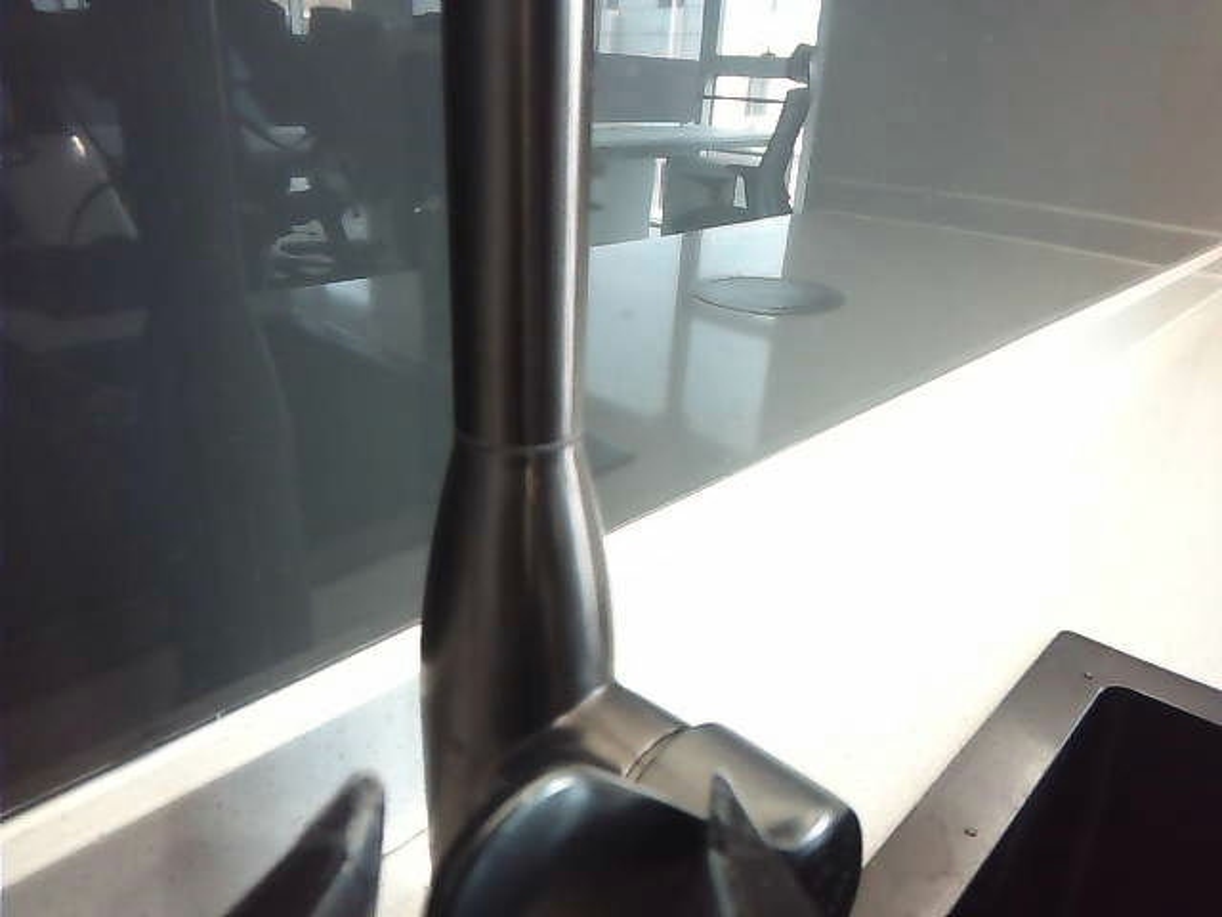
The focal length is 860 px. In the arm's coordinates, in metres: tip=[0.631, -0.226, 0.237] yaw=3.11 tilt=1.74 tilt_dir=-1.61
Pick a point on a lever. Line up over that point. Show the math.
Lever: at (650, 824)
Where the gripper would land: (542, 808)
Gap right in the picture ≈ 0.012 m
Gap up in the picture ≈ 0.004 m
Picture right, in the arm's axes = (cos(yaw), sin(yaw)) = (cos(3.11), sin(3.11)) = (-1.000, 0.032)
Picture up, in the arm's axes = (-sin(yaw), cos(yaw)) = (-0.032, -1.000)
Move = gap right * picture right + gap up * picture up = 0.012 * (-1.000, 0.032) + 0.004 * (-0.032, -1.000) = (-0.012, -0.004) m
Goal = tip + move = (0.631, -0.226) + (-0.012, -0.004) = (0.619, -0.230) m
Distance to move = sqrt((-0.012)^2 + (-0.004)^2) = 0.013 m
Already lined up (within 0.02 m)? 0.013 < 0.02, so yes
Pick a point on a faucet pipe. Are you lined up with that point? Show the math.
Faucet pipe: at (512, 383)
Where the gripper would land: (542, 808)
Gap right in the picture ≈ -0.011 m
Gap up in the picture ≈ 0.074 m
Picture right, in the arm's axes = (cos(yaw), sin(yaw)) = (cos(3.11), sin(3.11)) = (-1.000, 0.032)
Picture up, in the arm's axes = (-sin(yaw), cos(yaw)) = (-0.032, -1.000)
Move = gap right * picture right + gap up * picture up = -0.011 * (-1.000, 0.032) + 0.074 * (-0.032, -1.000) = (0.009, -0.074) m
Goal = tip + move = (0.631, -0.226) + (0.009, -0.074) = (0.640, -0.300) m
Distance to move = sqrt(0.009^2 + (-0.074)^2) = 0.075 m
Lined up (within 0.02 m)? 0.075 >= 0.02, so no
